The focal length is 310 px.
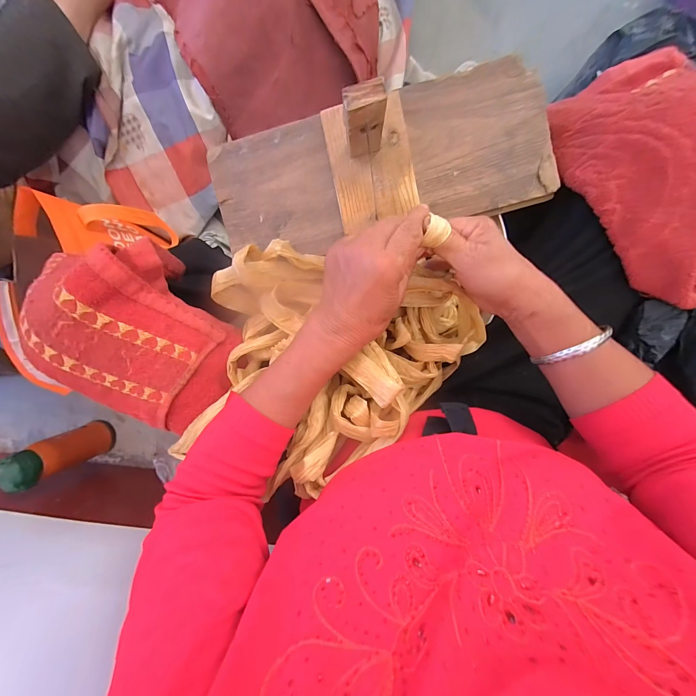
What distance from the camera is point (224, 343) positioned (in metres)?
0.349

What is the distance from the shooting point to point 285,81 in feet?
1.833

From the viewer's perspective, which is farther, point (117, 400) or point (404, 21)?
point (404, 21)

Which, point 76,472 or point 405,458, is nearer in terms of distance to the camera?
point 405,458

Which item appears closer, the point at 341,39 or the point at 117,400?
the point at 117,400

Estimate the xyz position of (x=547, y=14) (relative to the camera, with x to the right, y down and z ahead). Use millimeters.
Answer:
(412, -688, 636)

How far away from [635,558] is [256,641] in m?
0.221

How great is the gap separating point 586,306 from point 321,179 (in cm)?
34.6

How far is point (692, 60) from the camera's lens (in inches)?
14.52

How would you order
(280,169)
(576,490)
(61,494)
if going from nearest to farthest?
(576,490) → (280,169) → (61,494)

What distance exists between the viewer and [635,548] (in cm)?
18.6

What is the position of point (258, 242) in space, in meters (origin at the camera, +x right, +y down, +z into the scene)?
(-0.111, -0.131, 0.382)

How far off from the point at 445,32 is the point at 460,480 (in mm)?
834

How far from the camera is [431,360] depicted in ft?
1.073

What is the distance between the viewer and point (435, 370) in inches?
13.06

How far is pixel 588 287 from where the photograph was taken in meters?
0.354

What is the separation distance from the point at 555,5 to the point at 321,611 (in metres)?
1.055

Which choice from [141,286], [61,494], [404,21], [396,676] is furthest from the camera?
[61,494]

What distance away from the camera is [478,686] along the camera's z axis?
5.28 inches

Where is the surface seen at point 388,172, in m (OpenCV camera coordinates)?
(0.045, -0.195, 0.342)

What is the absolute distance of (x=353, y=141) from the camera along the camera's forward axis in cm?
30.1

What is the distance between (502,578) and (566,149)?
44.1cm

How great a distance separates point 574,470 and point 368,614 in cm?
18.4
